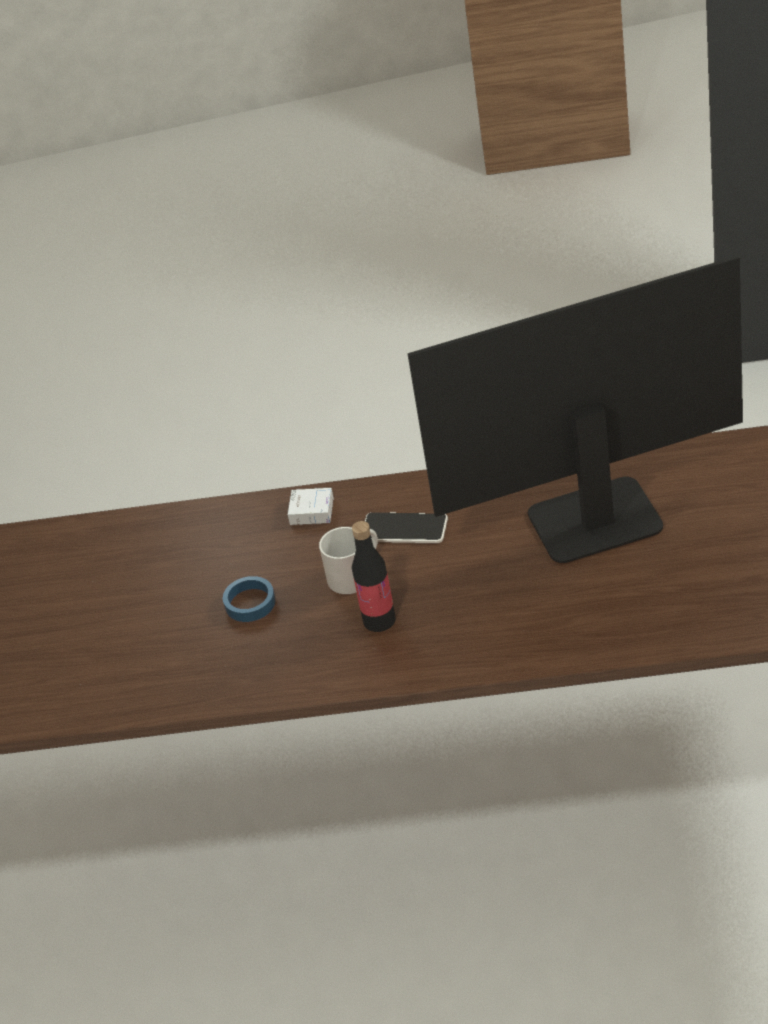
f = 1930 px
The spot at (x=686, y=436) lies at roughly 3.53 metres from the camera.
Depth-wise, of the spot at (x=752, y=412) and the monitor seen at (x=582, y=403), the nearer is the monitor seen at (x=582, y=403).
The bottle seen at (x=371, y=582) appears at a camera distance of 3.39 metres.
